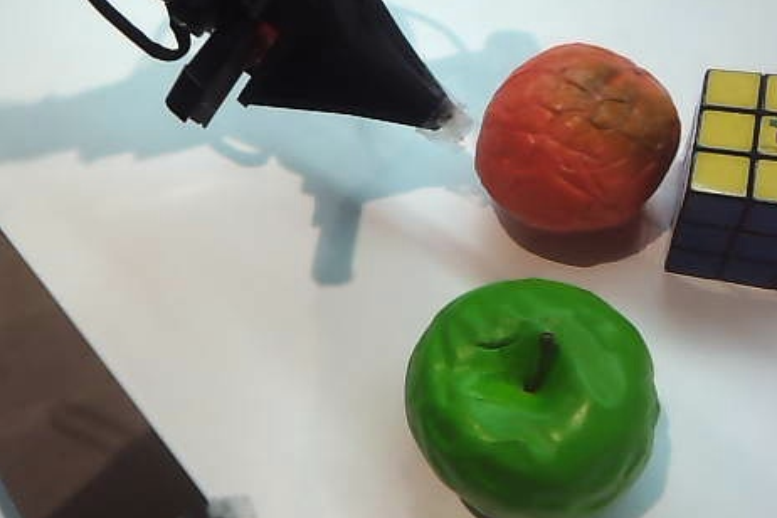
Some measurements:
> Do you think the red-orange fruit or the green apple is closer to the camera?
the green apple
> Hey, how wide's the red-orange fruit?
around 2.7 inches
